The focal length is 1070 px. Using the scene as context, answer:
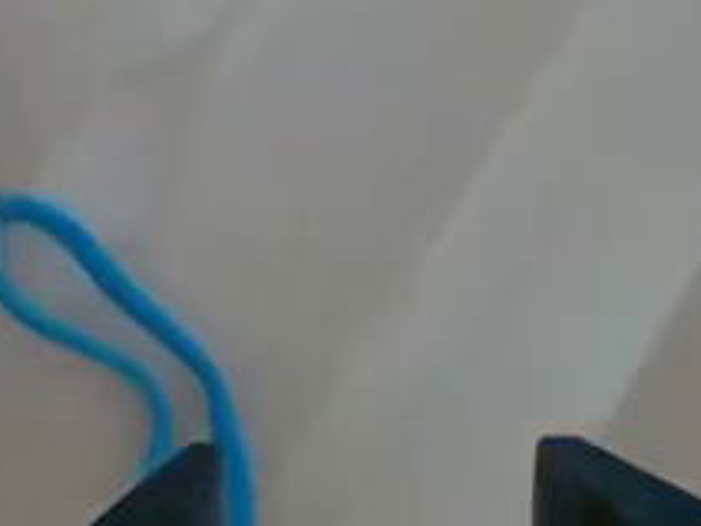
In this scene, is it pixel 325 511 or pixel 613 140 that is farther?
pixel 613 140

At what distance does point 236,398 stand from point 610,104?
0.093 metres

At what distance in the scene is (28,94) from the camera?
184mm

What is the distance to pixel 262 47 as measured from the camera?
197 mm

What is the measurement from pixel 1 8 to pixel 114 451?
8.0 cm

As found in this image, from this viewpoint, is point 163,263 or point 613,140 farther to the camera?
point 613,140

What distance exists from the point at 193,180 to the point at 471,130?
54 mm

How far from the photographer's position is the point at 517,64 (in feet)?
0.688

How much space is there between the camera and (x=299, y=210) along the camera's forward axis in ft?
0.639

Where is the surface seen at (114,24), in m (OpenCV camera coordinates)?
(-0.042, -0.042, 0.190)

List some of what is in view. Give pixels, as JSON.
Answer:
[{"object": "blue rubber band", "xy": [100, 352]}]

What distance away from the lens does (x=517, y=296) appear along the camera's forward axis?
204 millimetres

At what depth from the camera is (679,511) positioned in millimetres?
87

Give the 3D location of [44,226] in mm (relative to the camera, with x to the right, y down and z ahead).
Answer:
(-53, -6, 181)

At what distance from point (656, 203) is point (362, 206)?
6.0 cm

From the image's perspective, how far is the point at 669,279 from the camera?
0.698 feet

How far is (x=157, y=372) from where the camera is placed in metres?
0.184

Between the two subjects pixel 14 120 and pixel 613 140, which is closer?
pixel 14 120
